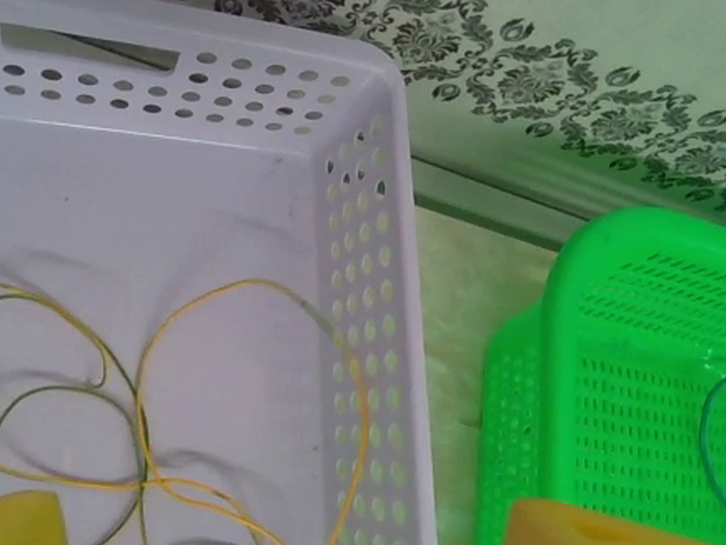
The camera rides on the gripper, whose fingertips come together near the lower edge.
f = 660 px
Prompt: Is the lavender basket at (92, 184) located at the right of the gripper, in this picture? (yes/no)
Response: no

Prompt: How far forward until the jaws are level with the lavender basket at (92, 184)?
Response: about 225 millimetres

